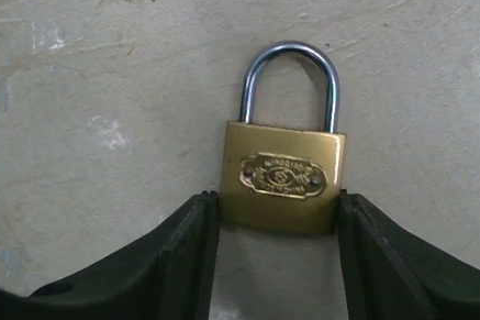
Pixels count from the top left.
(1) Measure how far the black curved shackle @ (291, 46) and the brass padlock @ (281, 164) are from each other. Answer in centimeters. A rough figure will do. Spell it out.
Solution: four centimetres
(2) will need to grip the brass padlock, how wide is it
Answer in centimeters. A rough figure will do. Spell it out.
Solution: four centimetres
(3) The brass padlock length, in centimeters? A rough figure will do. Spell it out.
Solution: six centimetres
